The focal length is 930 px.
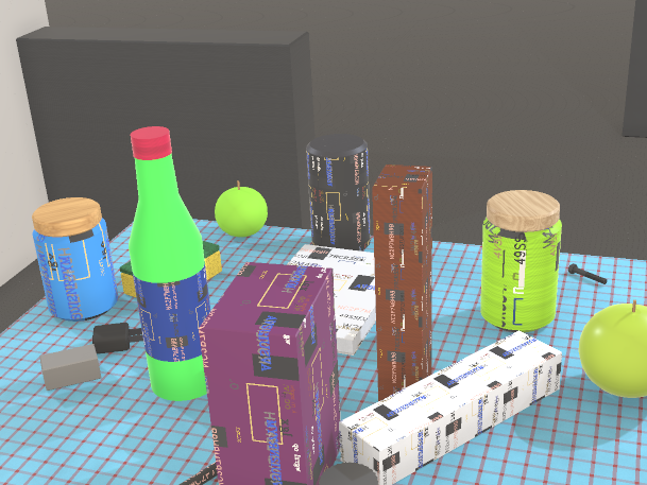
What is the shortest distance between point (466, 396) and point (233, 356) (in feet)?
0.684

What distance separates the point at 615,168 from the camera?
2.832 meters

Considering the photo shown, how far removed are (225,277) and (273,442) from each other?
1.283 ft

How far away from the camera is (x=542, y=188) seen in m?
2.721

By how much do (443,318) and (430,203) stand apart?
0.201 m

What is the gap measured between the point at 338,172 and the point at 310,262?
9.9 centimetres

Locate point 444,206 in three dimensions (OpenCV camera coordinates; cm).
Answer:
(34.3, -10.2, 264.0)

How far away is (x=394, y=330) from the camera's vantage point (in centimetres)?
73.4

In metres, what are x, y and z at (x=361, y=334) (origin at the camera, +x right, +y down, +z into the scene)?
(0.036, 0.086, 0.860)

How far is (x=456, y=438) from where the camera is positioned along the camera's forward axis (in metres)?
0.709

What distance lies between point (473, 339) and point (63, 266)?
396mm

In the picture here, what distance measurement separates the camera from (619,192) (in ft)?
8.740

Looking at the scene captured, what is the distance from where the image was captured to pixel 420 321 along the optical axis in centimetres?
72.4

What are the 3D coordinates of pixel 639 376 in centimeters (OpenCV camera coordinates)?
(24.5, 10.4, 72.5)

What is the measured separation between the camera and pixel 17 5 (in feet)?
7.528

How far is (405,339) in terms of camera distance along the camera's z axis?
0.734 m

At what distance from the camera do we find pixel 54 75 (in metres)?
2.309
